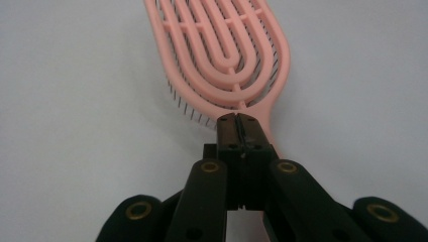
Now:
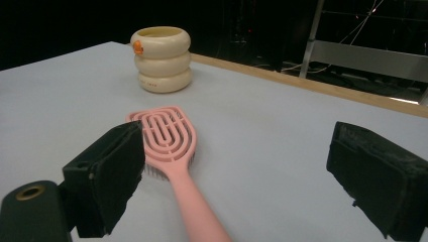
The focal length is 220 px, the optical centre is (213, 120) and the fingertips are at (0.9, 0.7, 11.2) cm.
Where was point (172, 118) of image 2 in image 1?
[236, 5]
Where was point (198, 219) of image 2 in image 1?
out of view
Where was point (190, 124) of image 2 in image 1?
[277, 27]
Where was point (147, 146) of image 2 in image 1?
[192, 68]
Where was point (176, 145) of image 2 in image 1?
[248, 73]
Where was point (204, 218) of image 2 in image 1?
out of view
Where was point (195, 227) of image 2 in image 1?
out of view
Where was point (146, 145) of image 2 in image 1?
[190, 65]
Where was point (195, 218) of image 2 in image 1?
out of view
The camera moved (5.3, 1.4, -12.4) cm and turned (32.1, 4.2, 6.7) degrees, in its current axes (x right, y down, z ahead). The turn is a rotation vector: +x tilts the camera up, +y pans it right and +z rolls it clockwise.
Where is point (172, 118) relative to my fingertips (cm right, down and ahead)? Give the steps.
In image 1: (236, 5)
Lens distortion: small
Corrected for the turn = (236, 5) rotated by (-32.1, -4.2, -6.7) degrees = (213, 137)
Shift in x = 213 - 172 = 41 px
Pixels from centre = 213 - 213 = 0 px
Depth = (focal length * move right - pixels from centre * move ahead) / shift = (220 * 5.3 - 0 * (-12.4)) / 41 = (1166 - 0) / 41 = 1166 / 41 = 28.4 cm
Right of the camera = (x - centre x) * depth / focal length = (172 - 213) * 28.4 / 220 = -5.3 cm
Down from the camera = (y - centre y) * depth / focal length = (118 - 120) * 28.4 / 220 = -0.3 cm
From the fingertips = (right, down, depth) - fingertips = (-5.3, -0.3, 28.4) - (0.9, 0.7, 11.2) = (-6.2, -1.0, 17.2) cm
Is that point where the fingertips would close? no
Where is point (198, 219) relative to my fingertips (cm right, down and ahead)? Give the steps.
In image 1: out of view, so can't triangulate
Depth by eye ≈ 17.5 cm
Right of the camera = (x - centre x) * depth / focal length = (198 - 213) * 17.5 / 220 = -1.2 cm
Down from the camera = (y - centre y) * depth / focal length = (219 - 120) * 17.5 / 220 = 7.9 cm
From the fingertips = (right, down, depth) - fingertips = (-1.2, 7.9, 17.5) - (0.9, 0.7, 11.2) = (-2.1, 7.2, 6.3) cm
Is that point where the fingertips would close? no
